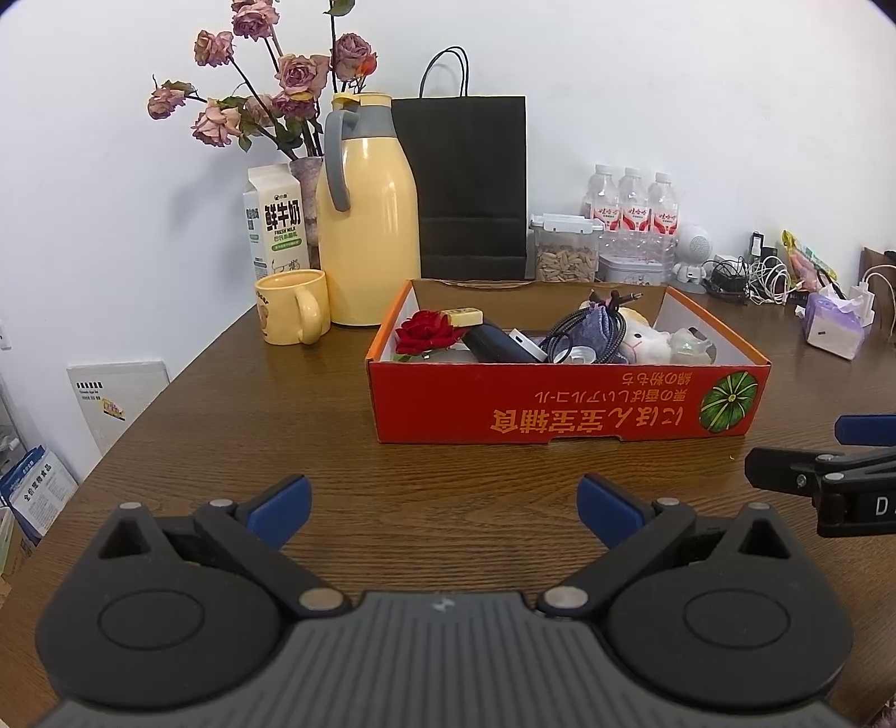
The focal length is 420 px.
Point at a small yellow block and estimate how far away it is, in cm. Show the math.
Pixel: (462, 317)
Opposite edges: (447, 319), (483, 315)
Size in pixels = √((483 − 447)² + (319 − 315)²) = 36 px
True size ≈ 3.2 cm
Distance = focal length × true size / size in pixels = 420 × 3.2 / 36 = 37.3 cm
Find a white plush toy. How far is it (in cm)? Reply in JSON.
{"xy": [644, 339], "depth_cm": 34.3}
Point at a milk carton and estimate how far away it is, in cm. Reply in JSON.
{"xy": [275, 224], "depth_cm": 55.7}
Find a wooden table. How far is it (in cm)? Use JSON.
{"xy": [426, 493], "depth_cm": 27.2}
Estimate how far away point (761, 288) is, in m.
0.691
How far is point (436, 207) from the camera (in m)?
0.624
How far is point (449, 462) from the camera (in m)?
0.299
